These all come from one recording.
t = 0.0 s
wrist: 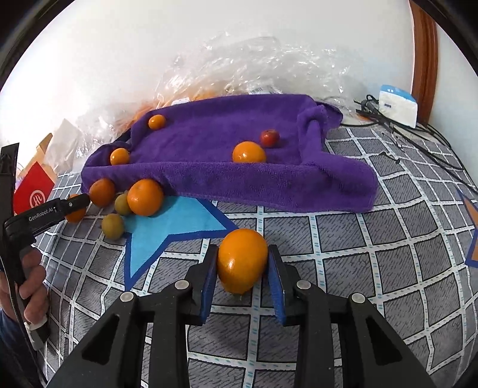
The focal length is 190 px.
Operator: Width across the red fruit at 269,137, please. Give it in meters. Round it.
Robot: Something like 0.02 m.
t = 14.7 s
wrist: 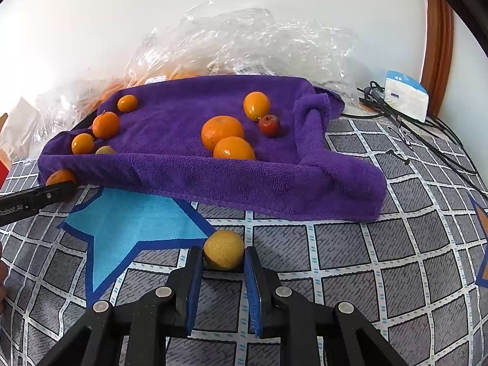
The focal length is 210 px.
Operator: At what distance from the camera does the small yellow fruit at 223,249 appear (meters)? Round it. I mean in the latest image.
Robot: Around 0.11 m.
